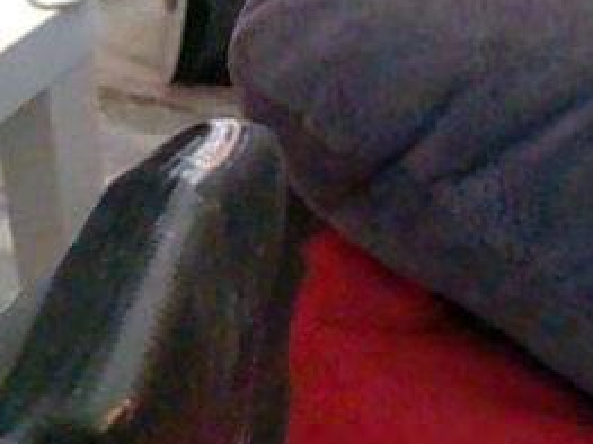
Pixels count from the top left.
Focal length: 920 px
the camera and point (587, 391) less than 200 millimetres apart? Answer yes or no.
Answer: No.
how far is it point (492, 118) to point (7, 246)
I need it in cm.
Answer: Approximately 77.8 centimetres.
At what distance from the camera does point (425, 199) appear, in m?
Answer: Approximately 0.221 metres.
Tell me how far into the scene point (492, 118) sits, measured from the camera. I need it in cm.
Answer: Approximately 20.4 centimetres.
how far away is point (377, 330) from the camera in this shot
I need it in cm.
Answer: Approximately 26.1 centimetres.
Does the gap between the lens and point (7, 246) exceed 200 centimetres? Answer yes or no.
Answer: No.
